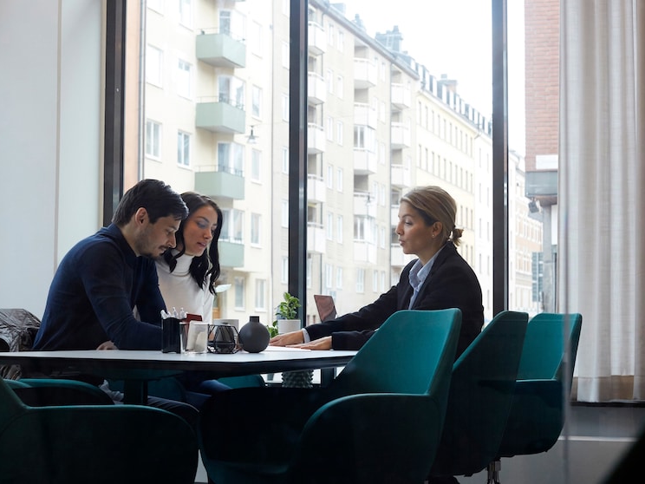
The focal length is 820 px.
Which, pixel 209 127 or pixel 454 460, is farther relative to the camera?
pixel 209 127

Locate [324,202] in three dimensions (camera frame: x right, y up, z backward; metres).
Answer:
(0.01, 0.12, -2.60)

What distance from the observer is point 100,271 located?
2.40m

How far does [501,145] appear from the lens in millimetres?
2081

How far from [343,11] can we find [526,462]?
1758 mm

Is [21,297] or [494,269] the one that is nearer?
[494,269]

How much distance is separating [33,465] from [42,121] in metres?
1.68

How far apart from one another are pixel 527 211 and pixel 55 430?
1.22 m

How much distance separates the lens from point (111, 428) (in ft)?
5.37

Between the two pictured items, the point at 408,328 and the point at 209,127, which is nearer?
the point at 408,328

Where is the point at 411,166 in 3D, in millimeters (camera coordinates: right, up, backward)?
(243, 208, -2250)

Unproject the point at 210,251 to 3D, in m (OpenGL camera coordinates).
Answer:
(-0.46, -0.04, -3.37)

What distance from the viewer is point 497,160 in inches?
81.6

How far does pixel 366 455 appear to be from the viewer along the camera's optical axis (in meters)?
1.86

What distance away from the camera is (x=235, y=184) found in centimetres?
397

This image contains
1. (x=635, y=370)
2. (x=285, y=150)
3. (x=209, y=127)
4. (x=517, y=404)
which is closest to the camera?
(x=635, y=370)

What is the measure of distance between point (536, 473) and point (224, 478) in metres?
0.77

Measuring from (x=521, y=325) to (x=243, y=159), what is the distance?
2.12 metres

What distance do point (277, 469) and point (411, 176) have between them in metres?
0.84

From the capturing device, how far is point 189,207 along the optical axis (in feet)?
10.5

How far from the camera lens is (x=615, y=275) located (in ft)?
5.96

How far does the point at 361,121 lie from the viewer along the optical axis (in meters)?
1.96

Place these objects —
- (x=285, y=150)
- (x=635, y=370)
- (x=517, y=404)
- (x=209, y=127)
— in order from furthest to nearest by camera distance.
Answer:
(x=209, y=127) → (x=285, y=150) → (x=517, y=404) → (x=635, y=370)
